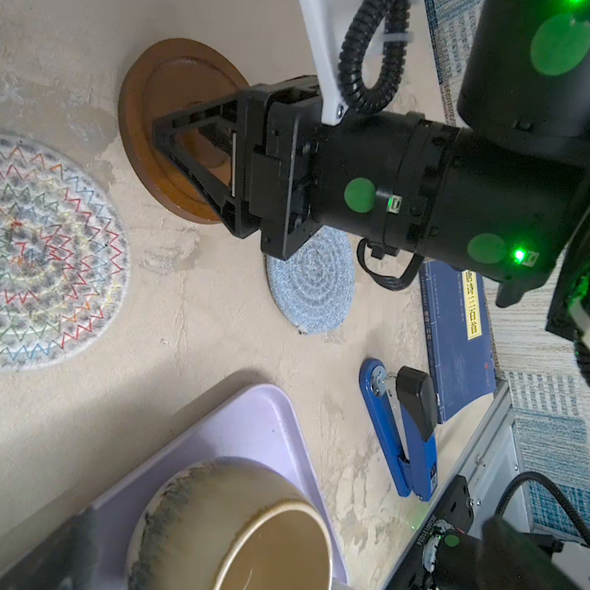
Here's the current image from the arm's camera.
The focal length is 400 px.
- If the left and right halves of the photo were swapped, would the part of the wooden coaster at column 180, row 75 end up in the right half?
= yes
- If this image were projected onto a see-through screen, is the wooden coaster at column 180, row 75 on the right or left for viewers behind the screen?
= right
